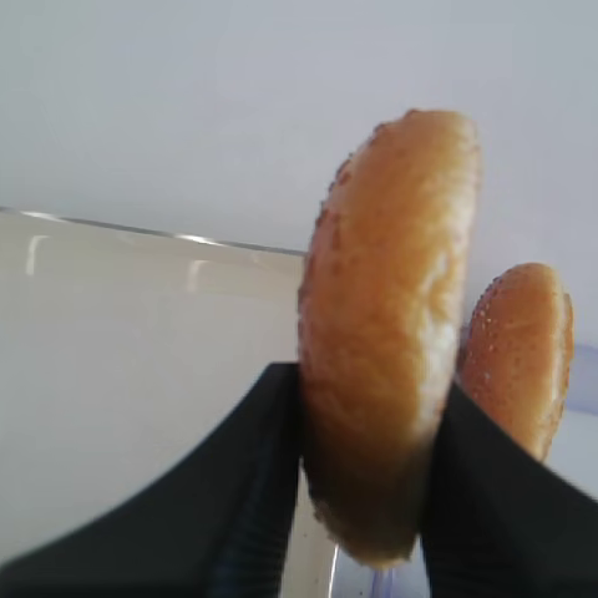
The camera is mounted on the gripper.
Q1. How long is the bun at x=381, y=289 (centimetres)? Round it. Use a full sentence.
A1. At its longest, the bun at x=381, y=289 measures roughly 8 centimetres.

